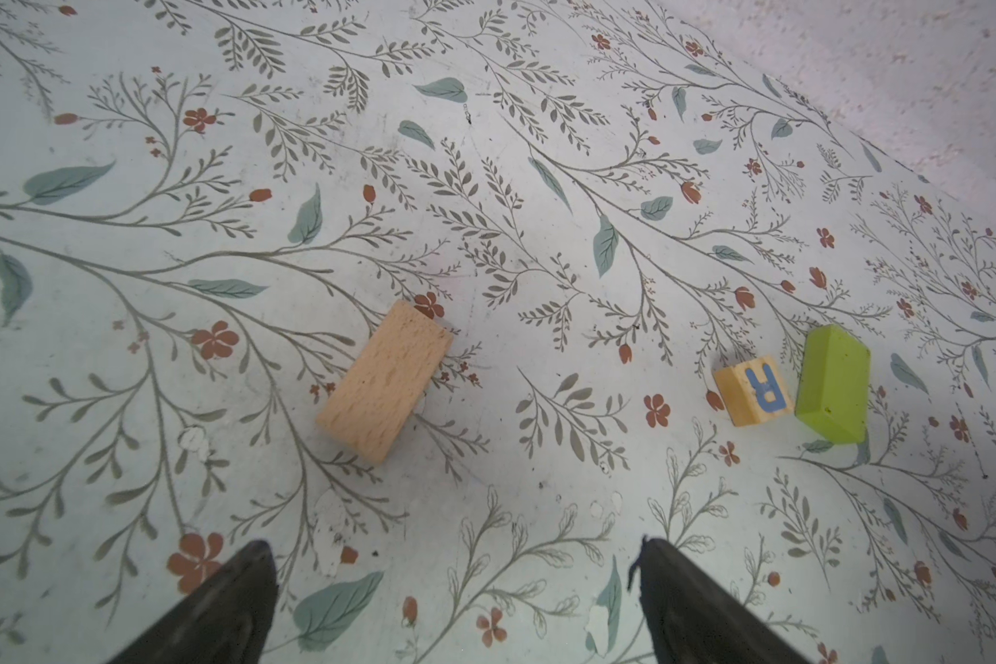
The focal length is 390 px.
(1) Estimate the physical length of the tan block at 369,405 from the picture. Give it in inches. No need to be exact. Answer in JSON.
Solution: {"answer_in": 2}
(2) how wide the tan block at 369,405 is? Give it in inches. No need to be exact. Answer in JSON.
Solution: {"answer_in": 1}
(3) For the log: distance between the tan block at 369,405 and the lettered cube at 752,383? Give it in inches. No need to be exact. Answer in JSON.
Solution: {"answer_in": 8}
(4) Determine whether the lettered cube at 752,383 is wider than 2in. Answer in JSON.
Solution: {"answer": false}
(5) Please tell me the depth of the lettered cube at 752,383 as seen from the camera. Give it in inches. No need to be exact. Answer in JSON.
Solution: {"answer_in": 8}
